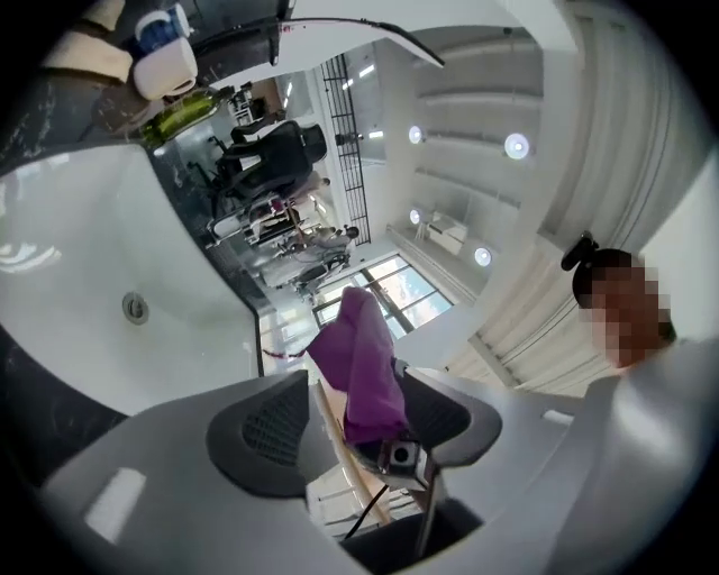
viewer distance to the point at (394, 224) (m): 6.73
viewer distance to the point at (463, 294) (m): 4.58
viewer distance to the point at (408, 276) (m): 5.82
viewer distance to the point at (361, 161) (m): 4.68
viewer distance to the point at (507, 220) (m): 3.38
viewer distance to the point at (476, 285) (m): 4.37
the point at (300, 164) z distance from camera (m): 1.12
